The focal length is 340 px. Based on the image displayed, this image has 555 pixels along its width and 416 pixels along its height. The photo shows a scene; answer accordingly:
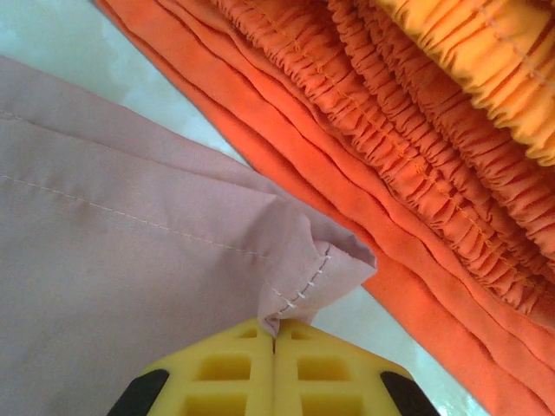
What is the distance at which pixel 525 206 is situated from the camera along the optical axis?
0.082 m

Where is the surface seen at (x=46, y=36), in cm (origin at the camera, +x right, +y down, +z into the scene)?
(-7.5, -5.8, 11.2)

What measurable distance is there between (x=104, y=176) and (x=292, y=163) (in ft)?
0.186

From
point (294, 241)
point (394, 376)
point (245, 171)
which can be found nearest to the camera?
point (394, 376)

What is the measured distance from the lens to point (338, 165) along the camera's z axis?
0.344ft

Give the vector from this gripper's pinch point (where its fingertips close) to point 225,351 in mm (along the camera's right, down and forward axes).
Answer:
(-10, -5, -22)

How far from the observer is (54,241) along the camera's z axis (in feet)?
0.316

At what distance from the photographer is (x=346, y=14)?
91 mm

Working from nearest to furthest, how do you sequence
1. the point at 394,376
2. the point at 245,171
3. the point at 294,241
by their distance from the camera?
the point at 394,376, the point at 294,241, the point at 245,171

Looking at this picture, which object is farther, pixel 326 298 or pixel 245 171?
pixel 245 171

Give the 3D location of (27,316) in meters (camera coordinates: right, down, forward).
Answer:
(-0.067, 0.029, 0.093)

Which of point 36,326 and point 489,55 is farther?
point 36,326

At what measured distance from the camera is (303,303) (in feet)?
0.259

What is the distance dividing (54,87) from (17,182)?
0.105ft

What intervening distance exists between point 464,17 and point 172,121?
83 millimetres

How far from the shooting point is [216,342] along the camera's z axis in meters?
0.076

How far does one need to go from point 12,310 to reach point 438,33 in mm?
125

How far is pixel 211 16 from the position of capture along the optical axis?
108 mm

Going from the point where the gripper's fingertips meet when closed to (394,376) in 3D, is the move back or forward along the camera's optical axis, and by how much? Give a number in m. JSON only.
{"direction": "back", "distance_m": 0.032}

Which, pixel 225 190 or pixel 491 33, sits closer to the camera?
pixel 491 33

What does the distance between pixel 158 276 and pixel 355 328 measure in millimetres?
60

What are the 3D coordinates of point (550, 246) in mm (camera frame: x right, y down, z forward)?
(67, 9, 81)

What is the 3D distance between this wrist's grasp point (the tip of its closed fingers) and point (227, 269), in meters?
0.023

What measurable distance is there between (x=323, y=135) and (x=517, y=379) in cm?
9.1

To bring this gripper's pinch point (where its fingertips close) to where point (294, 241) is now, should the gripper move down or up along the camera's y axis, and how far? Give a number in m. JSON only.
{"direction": "up", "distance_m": 0.027}

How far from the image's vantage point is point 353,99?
10.1 cm

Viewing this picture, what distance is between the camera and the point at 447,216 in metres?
0.097
